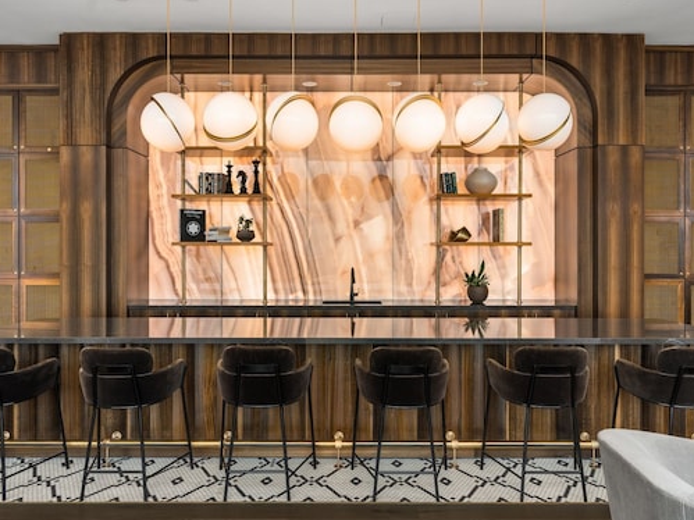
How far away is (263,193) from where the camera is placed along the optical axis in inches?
193

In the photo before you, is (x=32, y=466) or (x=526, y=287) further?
(x=526, y=287)

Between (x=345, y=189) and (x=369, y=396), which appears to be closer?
(x=369, y=396)

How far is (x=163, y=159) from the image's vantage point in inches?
207

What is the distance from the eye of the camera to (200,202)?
5.30m

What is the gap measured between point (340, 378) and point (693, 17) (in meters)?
3.93

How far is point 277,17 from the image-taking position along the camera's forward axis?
13.9 feet

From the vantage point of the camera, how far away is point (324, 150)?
5.31m

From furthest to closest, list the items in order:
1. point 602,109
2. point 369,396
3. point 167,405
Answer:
1. point 602,109
2. point 167,405
3. point 369,396

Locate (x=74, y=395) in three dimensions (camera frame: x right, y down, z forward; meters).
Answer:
(-1.62, 0.80, 3.26)

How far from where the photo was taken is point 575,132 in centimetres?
464

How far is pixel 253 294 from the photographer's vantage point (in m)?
5.36

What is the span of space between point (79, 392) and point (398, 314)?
2481 mm

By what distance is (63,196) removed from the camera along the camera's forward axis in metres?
4.59

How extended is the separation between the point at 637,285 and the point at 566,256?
631mm

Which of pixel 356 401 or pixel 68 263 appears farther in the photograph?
pixel 68 263

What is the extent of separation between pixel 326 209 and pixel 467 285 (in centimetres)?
156

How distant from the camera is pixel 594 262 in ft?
15.1

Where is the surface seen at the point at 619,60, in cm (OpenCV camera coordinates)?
(230, -168, 450)

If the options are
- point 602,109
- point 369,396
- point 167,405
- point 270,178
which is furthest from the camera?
point 270,178

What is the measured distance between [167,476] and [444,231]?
10.9 ft

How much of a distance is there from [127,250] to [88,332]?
5.80ft

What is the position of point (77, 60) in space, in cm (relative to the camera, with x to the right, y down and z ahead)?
(-226, -168, 455)
